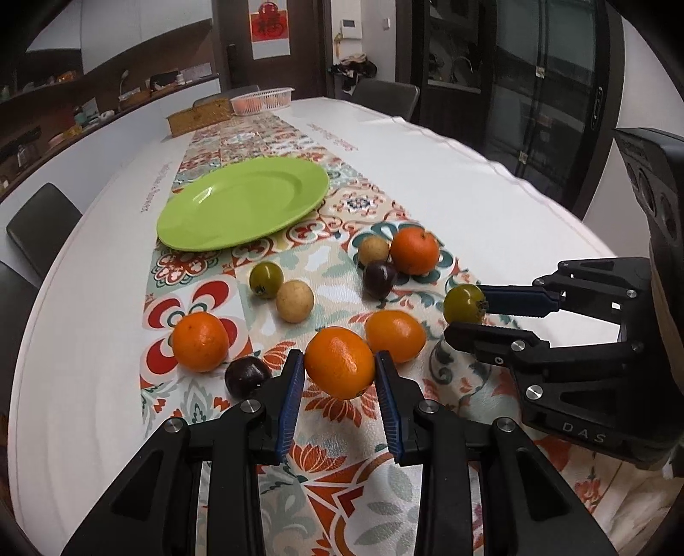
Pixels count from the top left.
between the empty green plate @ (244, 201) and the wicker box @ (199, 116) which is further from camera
the wicker box
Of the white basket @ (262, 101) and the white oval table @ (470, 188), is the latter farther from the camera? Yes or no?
no
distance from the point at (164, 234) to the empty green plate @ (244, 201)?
11 cm
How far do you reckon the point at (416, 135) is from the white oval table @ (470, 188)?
27 cm
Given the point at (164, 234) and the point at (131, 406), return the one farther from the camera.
the point at (164, 234)
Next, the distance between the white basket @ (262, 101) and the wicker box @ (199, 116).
25 cm
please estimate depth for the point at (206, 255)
24 cm
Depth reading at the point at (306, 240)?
25 cm
